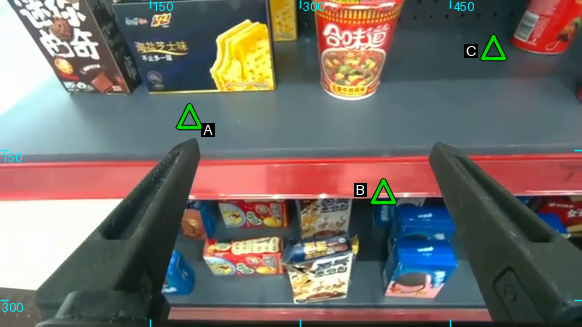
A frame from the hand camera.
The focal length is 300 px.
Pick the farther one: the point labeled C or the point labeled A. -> point labeled C
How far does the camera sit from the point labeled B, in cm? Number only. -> 28.3
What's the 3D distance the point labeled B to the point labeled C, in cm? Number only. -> 31.3
